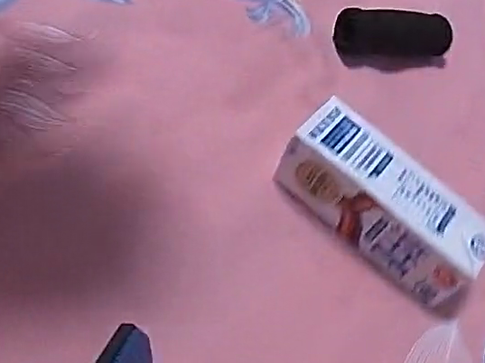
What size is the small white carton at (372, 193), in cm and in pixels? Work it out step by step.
Actual size: about 11.8 cm
Edge pixels: (298, 131), (474, 278)
Apparent size = sqrt((474 - 298)^2 + (278 - 131)^2) = 229 px
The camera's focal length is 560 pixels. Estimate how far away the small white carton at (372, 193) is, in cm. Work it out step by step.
Depth = focal length * actual size / apparent size = 560 * 11.8 / 229 = 28.9 cm
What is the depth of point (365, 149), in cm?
28.9
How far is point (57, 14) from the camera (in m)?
0.31
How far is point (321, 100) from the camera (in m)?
0.35
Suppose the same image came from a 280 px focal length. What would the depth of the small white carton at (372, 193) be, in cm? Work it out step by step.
Depth = focal length * actual size / apparent size = 280 * 11.8 / 229 = 14.4 cm
